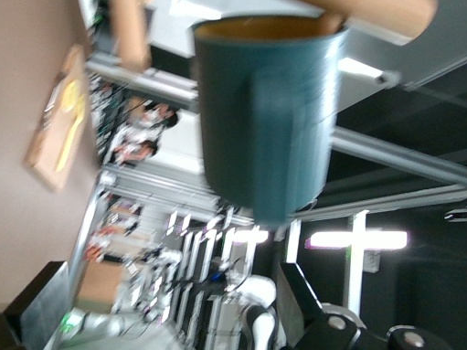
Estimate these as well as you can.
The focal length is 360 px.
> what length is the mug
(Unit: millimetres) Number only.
113
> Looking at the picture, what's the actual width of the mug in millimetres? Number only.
70
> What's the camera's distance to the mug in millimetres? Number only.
158
